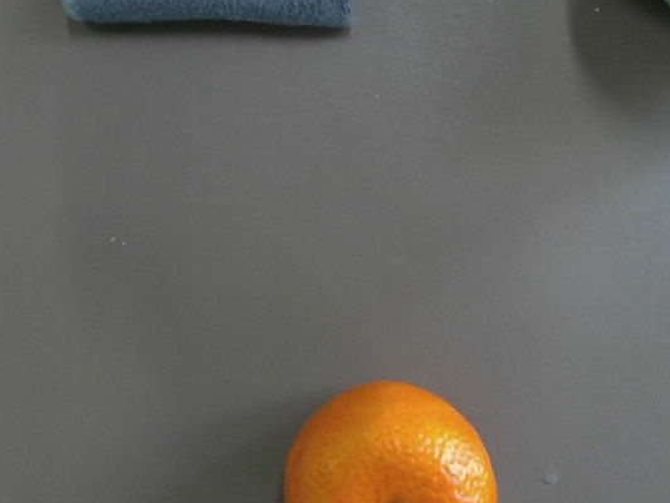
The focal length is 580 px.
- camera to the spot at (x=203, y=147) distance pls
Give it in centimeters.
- 24.6 centimeters
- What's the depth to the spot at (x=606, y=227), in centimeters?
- 24.1 centimeters
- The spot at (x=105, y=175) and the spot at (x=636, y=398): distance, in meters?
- 0.240 meters
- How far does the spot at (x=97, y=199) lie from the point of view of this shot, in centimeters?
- 24.5 centimeters
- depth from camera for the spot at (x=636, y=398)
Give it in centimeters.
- 23.5 centimeters
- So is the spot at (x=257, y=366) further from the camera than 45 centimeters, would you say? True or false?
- false
